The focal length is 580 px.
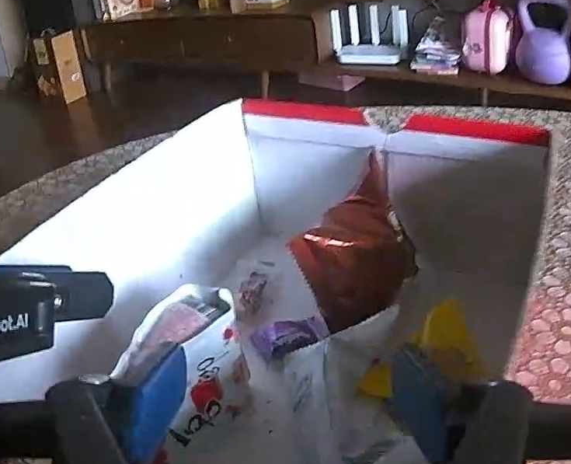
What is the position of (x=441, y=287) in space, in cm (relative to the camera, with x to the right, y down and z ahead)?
(9.7, 3.5, 35.2)

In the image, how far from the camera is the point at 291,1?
6.196 feet

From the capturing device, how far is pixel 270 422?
27.7 centimetres

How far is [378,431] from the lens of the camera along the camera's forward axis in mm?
237

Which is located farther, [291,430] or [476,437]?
[291,430]

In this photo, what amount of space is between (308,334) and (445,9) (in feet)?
5.406

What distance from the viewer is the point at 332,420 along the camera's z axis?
0.238 meters

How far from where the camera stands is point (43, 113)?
94.42 inches

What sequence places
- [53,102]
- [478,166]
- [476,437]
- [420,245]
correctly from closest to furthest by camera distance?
[476,437]
[478,166]
[420,245]
[53,102]

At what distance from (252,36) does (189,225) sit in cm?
171.4

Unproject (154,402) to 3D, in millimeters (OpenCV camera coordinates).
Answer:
(-26, 34, 110)

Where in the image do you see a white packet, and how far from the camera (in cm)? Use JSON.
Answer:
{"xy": [203, 375], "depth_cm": 25.2}

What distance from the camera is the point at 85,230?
0.930 ft

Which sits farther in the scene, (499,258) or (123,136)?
(123,136)

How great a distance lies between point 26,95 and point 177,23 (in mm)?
1115

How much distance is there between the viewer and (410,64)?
68.33 inches

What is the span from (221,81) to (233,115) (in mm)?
2002

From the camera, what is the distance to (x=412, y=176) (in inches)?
13.45
